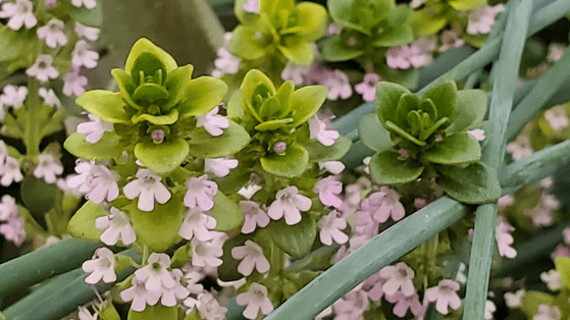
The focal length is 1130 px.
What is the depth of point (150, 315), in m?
0.10
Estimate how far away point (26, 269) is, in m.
0.10
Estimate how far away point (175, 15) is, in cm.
13.6
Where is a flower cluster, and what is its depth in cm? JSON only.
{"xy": [37, 59], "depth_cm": 11.5}
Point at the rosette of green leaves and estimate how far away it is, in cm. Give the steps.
Position in the image: (157, 113)
Endpoints: (78, 103), (241, 127)
Span in pixels = √((241 − 78)² + (127 − 103)²) = 165 px
Real span ≈ 1.3 cm
Distance = focal length × real span / span in pixels = 1130 × 1.3 / 165 = 8.9 cm
